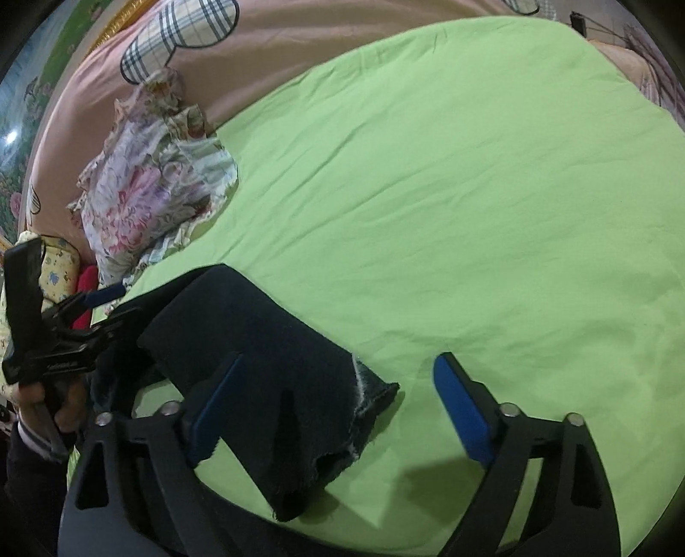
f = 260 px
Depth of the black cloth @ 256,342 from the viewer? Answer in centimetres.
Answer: 16.4 centimetres.
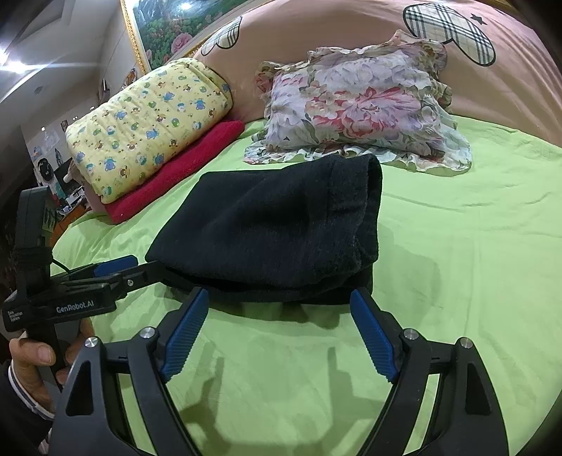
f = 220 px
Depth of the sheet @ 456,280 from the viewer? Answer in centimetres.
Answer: 14.3 centimetres.
